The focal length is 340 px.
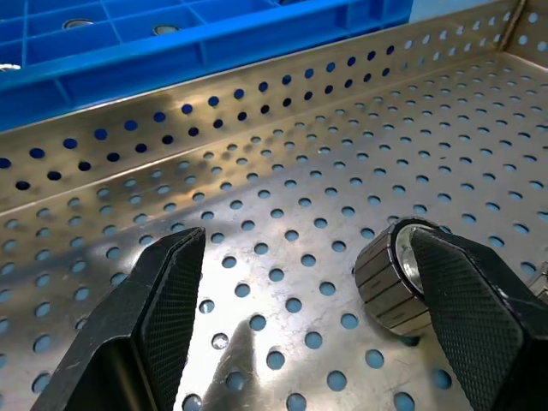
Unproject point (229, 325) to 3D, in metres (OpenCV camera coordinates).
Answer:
(-0.015, 0.042, 0.123)

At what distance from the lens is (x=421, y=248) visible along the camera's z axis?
0.321 feet

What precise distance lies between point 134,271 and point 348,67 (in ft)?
0.604

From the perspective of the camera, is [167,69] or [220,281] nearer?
[220,281]

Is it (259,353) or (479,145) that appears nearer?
(259,353)

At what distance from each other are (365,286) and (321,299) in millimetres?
17

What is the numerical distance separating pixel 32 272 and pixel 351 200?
0.145m

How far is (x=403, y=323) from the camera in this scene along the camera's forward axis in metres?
0.111

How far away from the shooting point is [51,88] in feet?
0.505

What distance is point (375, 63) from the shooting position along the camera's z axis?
214mm

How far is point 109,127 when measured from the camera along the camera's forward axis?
16.7 cm

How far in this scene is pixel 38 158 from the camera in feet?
0.531

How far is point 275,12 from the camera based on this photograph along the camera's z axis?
0.186 meters

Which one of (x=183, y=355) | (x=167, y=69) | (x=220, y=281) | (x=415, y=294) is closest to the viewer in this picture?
(x=183, y=355)

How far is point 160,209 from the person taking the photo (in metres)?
0.165

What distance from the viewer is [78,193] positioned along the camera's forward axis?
17.5 cm

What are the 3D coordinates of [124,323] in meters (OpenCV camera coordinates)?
(-0.026, 0.020, 0.059)

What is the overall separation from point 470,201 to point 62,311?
18.2 cm

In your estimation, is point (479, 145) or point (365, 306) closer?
point (365, 306)

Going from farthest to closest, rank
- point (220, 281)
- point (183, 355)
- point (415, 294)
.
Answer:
point (220, 281) > point (415, 294) > point (183, 355)

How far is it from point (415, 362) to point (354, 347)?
2.0cm

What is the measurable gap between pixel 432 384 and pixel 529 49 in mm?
258

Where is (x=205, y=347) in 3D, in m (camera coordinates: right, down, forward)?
(-0.023, 0.048, 0.118)
